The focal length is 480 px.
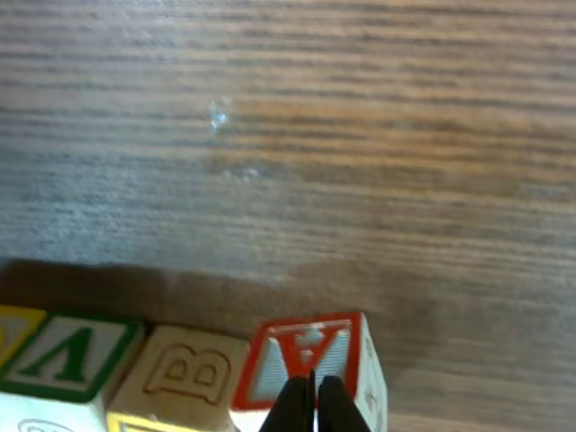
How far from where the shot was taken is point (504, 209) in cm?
10.0

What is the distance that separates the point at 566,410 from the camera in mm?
126

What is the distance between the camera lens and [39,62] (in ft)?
0.341

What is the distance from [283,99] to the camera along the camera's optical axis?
0.319 ft

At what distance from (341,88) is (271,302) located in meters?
0.060

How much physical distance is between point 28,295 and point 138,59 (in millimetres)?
84

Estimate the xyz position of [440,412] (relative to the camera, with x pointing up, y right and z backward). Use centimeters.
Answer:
(-5.7, 4.5, -13.6)

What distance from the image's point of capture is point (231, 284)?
126 mm

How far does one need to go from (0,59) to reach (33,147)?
0.020 meters

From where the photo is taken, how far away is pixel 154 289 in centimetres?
13.2

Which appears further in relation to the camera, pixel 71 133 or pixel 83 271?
pixel 83 271

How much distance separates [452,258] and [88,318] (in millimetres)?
102

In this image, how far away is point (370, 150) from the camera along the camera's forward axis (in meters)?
0.099

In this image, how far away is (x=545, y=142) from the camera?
0.091 m

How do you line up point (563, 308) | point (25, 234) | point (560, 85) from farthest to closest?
point (25, 234)
point (563, 308)
point (560, 85)

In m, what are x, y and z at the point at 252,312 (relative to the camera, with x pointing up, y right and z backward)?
(-0.026, -0.009, -0.130)

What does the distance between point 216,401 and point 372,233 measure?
56 millimetres

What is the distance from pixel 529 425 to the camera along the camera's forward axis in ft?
0.434

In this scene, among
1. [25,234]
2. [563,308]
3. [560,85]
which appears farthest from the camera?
[25,234]

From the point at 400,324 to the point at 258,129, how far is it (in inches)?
2.41

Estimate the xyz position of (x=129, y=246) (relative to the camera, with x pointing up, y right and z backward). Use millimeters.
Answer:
(-8, -40, -126)

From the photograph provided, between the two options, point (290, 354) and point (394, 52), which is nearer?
point (394, 52)
